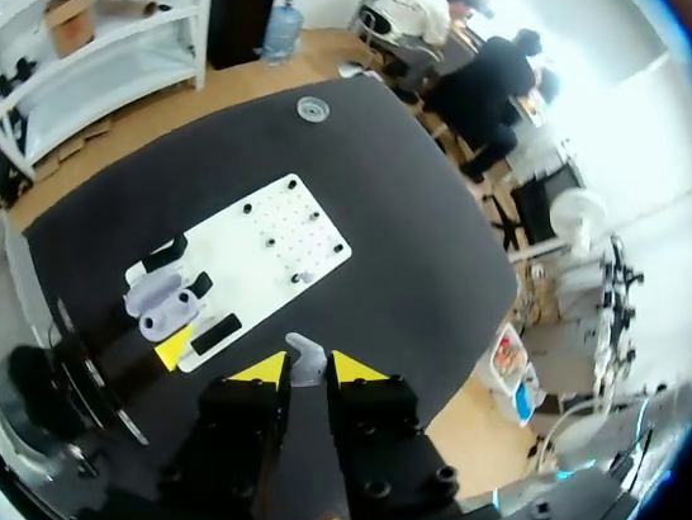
Input: Checking: how far is the spot at pixel (330, 459) from my camera right now?
Output: 0.320 m
Input: Range to the spot at pixel (347, 193)?
Output: 0.440 m
Input: Check whether the spot at pixel (506, 374) lies at a greater depth than the spot at pixel (365, 302). True or false?
Output: True
